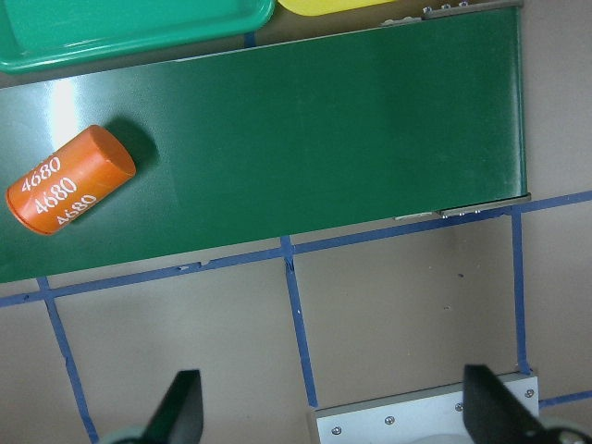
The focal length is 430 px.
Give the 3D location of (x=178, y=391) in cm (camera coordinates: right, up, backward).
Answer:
(-3.6, -5.1, -12.8)

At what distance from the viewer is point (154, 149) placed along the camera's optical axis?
33.8cm

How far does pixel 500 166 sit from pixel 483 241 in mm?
111

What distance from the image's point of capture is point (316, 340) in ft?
1.496

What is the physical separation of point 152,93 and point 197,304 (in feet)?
0.701

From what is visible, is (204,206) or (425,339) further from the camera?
(425,339)

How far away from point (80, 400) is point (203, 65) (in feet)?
1.229

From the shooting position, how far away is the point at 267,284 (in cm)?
43.7

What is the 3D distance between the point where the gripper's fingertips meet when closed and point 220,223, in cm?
21.3

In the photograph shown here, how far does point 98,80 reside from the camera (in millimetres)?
325

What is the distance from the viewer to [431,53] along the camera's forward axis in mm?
330

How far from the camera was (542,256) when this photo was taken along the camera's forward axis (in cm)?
44.8

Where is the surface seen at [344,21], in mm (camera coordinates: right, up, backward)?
(42, 179, -385)

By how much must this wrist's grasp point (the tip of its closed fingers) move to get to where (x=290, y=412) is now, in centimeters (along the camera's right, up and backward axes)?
(-2.0, -15.3, -31.6)

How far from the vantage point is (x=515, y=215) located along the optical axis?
435mm

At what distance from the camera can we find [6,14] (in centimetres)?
36.5

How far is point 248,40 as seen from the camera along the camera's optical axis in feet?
1.256

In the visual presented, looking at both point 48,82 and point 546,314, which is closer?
point 48,82

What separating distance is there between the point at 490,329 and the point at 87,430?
45.3cm

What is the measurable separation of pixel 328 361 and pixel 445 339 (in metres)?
0.128

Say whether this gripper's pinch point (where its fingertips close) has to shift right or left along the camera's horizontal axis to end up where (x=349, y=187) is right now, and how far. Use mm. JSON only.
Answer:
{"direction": "right", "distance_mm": 30}

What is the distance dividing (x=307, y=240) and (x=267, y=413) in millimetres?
203

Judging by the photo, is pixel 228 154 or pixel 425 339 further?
pixel 425 339

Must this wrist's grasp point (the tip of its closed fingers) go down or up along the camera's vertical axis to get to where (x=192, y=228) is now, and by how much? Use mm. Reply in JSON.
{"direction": "up", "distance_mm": 52}

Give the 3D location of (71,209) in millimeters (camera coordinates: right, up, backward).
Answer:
(-172, 10, -327)
